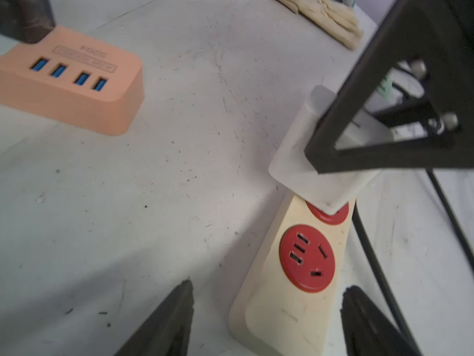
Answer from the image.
jaw tip to the cream power strip seen at x=280, y=312 distance: 1.3 inches
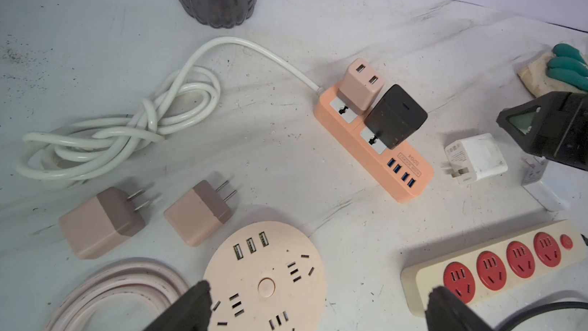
jaw tip to the peach power strip seen at x=399, y=167 distance: 8.4 inches
